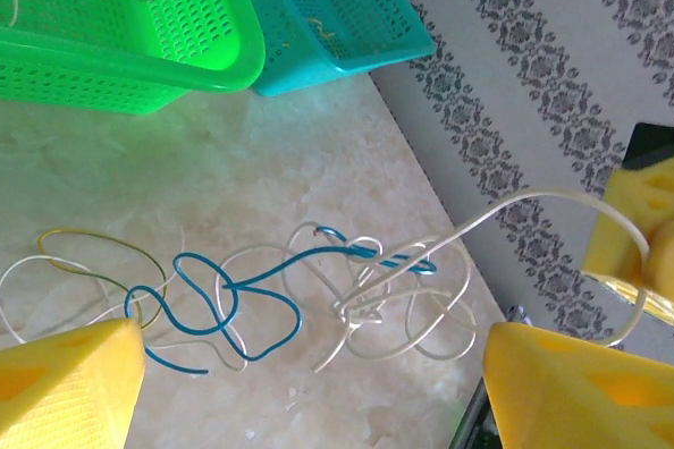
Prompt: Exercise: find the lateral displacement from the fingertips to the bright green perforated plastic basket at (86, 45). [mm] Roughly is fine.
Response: left by 111

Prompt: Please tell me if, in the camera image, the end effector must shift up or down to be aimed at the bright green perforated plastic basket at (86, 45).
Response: up

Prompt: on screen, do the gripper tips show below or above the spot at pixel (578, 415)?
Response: above

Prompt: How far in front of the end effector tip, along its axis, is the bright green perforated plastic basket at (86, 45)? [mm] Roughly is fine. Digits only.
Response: 153

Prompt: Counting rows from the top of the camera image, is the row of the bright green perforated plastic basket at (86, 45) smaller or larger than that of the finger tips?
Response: smaller

